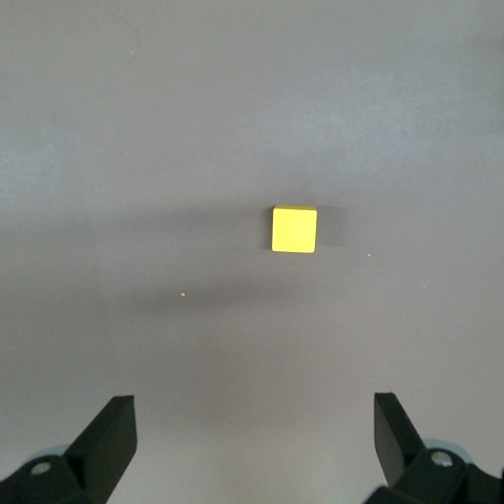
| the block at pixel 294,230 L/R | Right. |
